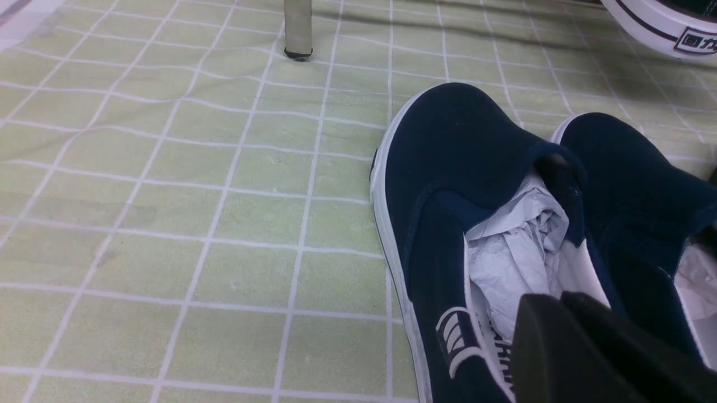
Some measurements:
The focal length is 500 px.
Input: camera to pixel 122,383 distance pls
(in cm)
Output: About 21.0 cm.
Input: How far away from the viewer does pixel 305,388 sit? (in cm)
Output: About 21.7 cm.
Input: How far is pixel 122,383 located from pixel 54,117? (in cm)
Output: About 19.8 cm.
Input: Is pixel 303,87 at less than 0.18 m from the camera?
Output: No.
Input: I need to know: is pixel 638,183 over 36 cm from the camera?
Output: No.
